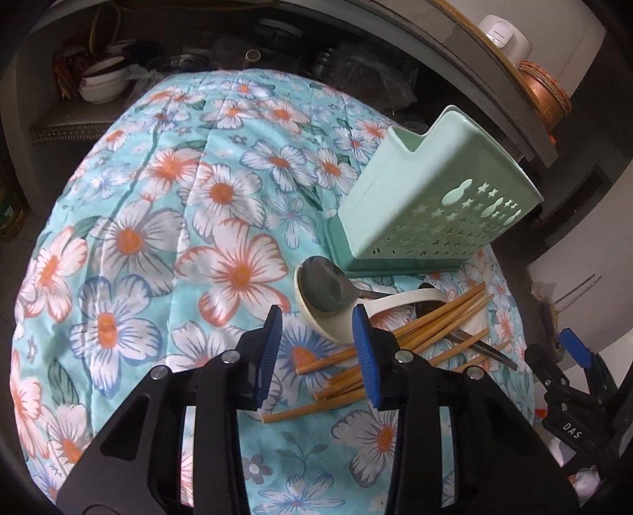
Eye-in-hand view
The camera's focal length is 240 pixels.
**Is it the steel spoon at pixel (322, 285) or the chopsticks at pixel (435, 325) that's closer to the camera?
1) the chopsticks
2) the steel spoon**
2

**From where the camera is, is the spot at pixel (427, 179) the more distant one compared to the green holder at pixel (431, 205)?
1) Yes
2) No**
2

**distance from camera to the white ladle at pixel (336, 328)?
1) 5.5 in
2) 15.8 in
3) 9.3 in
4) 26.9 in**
1

